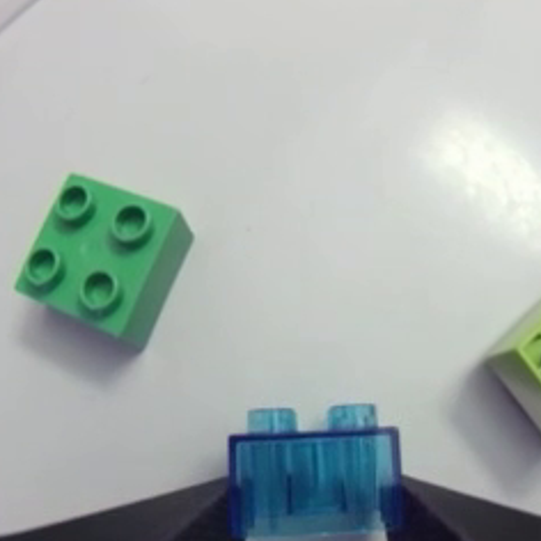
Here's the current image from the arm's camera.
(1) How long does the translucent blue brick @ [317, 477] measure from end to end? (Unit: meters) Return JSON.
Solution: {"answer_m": 0.032}
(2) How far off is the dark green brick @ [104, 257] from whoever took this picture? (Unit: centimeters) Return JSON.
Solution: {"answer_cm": 10.8}
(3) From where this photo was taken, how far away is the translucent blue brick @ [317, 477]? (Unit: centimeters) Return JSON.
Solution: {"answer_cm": 9.3}
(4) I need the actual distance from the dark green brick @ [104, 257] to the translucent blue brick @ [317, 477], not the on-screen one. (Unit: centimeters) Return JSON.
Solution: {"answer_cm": 6.7}
